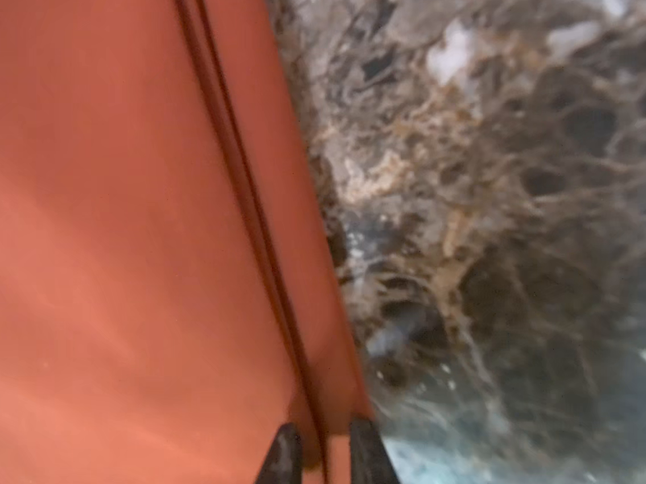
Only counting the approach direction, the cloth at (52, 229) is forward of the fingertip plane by 0.03 meters.
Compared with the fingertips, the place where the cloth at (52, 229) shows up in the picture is higher.
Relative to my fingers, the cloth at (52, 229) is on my left.
